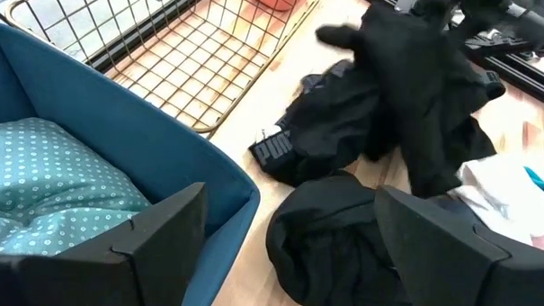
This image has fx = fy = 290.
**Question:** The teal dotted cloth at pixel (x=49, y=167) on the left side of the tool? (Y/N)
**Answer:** Y

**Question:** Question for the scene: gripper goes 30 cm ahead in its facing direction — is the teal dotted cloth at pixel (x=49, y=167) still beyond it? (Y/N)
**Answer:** N

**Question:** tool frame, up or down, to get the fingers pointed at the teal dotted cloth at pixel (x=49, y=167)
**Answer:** down

